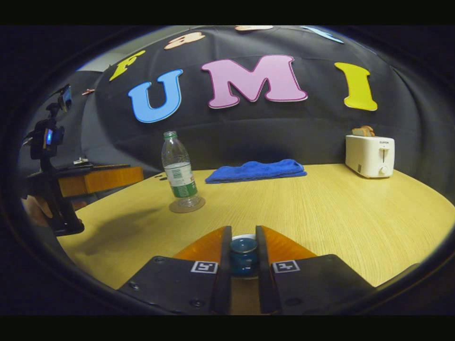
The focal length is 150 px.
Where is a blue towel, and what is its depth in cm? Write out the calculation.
Location: (256, 170)
Edges: (210, 175), (302, 166)
Apparent size = √((302 − 210)² + (175 − 166)²) = 92 px
True size ≈ 33.9 cm
Depth = focal length × true size ÷ apparent size = 150 × 33.9 ÷ 92 = 55.3 cm
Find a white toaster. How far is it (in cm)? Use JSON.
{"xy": [369, 155], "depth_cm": 33.7}
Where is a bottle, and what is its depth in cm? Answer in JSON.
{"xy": [179, 169], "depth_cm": 32.8}
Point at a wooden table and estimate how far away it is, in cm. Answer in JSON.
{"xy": [341, 218], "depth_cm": 23.4}
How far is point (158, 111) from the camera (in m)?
0.569
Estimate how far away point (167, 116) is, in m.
0.579
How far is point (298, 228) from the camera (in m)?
0.235
